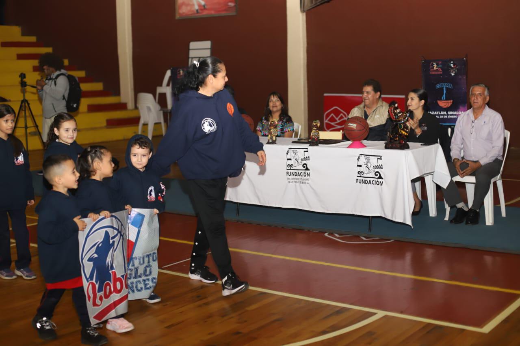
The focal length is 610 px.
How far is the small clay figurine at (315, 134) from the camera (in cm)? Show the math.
Endpoints: (316, 120), (313, 146)
Real size ≈ 26.2 cm
Size in the image = sqrt((316 - 313)^2 + (146 - 120)^2) = 26 px
Depth = focal length * real size / size in the image = 610 * 26.2 / 26 = 614.7 cm
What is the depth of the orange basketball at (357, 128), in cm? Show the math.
Endpoints: (343, 128), (369, 128)
Real size ≈ 24.8 cm
Size in the image = 369 - 343 = 26 px
Depth = focal length * real size / size in the image = 610 * 24.8 / 26 = 581.8 cm
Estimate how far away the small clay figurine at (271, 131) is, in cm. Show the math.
Endpoints: (274, 119), (271, 144)
Real size ≈ 25.6 cm
Size in the image = sqrt((274 - 271)^2 + (144 - 119)^2) = 25 px
Depth = focal length * real size / size in the image = 610 * 25.6 / 25 = 624.6 cm
